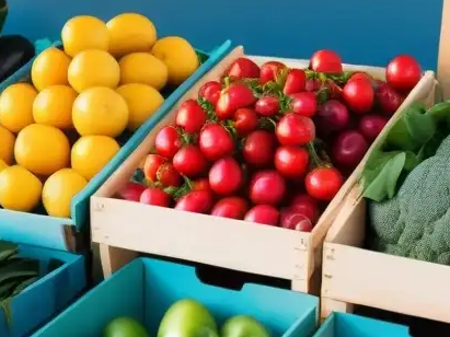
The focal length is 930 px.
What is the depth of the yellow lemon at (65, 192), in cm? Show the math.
Endpoints: (73, 169), (48, 215)
Real span ≈ 11.2 cm
Span in the image = √((73 − 48)² + (215 − 169)²) = 52 px
Depth = focal length × real span ÷ span in the image = 930 × 11.2 ÷ 52 = 200.3 cm
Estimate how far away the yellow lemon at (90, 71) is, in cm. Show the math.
Endpoints: (67, 72), (120, 72)
Real span ≈ 12.4 cm
Span in the image = 120 − 67 = 53 px
Depth = focal length × real span ÷ span in the image = 930 × 12.4 ÷ 53 = 217.6 cm
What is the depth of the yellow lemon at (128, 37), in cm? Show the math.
Endpoints: (108, 35), (157, 35)
Real span ≈ 12.4 cm
Span in the image = 157 − 108 = 49 px
Depth = focal length × real span ÷ span in the image = 930 × 12.4 ÷ 49 = 235.3 cm
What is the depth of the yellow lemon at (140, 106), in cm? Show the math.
Endpoints: (121, 84), (135, 130)
Real span ≈ 11.2 cm
Span in the image = √((135 − 121)² + (130 − 84)²) = 48 px
Depth = focal length × real span ÷ span in the image = 930 × 11.2 ÷ 48 = 217.0 cm
